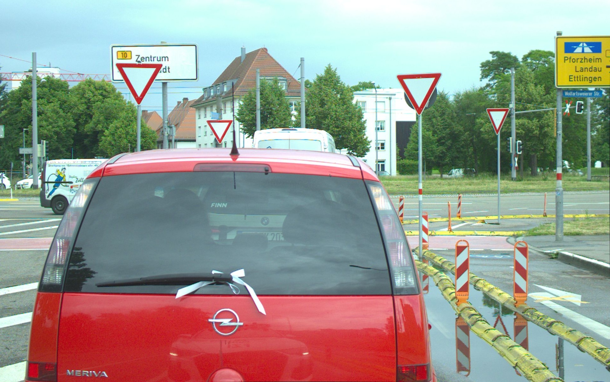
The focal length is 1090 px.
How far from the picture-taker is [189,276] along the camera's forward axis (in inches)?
158

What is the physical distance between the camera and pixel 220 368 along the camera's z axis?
3.90 metres

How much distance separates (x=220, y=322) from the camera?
12.8 feet

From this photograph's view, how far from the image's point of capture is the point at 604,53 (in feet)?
76.1

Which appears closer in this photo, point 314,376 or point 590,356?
point 314,376

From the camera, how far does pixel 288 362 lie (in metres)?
3.90

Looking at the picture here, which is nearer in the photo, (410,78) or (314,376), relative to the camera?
(314,376)

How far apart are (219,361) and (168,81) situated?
1962 centimetres

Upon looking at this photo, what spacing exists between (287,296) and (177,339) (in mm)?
426

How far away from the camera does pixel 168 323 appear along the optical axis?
12.9 feet

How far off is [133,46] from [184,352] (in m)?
19.8

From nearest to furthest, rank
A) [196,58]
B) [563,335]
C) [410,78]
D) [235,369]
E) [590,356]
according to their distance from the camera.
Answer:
[235,369] < [590,356] < [563,335] < [410,78] < [196,58]

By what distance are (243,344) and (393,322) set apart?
0.57 meters

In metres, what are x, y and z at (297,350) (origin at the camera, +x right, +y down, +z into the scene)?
(-0.02, 0.59, 3.93)

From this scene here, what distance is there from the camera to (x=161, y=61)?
75.9ft

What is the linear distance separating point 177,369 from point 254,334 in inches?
12.0

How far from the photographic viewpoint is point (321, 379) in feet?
12.9

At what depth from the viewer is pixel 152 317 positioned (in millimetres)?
3935

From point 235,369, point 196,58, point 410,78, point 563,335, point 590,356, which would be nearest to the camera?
point 235,369

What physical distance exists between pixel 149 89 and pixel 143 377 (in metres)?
15.4

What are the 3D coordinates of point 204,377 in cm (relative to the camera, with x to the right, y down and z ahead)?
(-36, 68, 392)

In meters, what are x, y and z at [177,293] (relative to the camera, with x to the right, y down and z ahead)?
(-0.45, 0.38, 3.93)

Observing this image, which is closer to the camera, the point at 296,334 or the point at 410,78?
the point at 296,334
